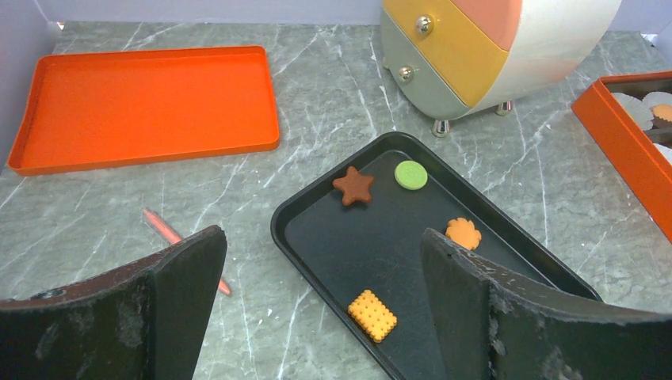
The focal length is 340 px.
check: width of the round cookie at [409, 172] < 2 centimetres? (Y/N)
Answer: N.
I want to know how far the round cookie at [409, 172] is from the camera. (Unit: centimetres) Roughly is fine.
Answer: Looks like 46 centimetres.
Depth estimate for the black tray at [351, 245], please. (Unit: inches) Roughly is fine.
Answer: Roughly 16 inches from the viewpoint.
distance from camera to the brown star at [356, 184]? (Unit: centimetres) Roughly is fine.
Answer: Roughly 43 centimetres from the viewpoint.
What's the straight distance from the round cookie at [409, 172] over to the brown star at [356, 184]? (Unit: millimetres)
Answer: Just about 81 millimetres.
